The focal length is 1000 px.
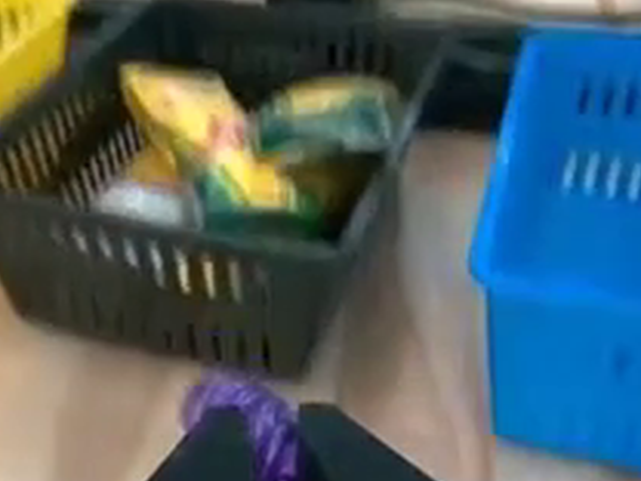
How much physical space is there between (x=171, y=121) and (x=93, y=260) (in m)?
0.06

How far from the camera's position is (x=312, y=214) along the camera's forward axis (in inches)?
10.78

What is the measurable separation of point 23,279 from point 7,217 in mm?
23

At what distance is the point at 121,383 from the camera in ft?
0.87

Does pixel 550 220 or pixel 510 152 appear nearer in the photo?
pixel 510 152

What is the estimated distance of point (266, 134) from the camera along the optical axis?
275 mm

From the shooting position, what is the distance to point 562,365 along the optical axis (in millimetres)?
230

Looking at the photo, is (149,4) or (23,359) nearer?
(23,359)

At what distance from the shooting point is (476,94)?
393 mm

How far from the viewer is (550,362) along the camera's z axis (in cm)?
23.0

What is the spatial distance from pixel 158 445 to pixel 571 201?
0.567 ft

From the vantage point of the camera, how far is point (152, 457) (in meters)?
0.24

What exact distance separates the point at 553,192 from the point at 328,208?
0.10 meters

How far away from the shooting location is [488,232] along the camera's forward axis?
231 millimetres

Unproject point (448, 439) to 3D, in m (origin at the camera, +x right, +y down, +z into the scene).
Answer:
(0.031, 0.050, 0.256)

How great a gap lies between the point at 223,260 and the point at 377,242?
0.10 meters

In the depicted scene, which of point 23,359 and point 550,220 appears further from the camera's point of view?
point 550,220

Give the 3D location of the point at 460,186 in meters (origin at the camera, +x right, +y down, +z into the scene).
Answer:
(0.048, -0.019, 0.366)

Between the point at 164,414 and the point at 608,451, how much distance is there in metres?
0.11

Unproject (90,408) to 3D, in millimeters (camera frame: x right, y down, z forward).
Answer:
(-61, 44, 257)

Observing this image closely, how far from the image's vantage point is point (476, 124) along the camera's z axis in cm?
39.9
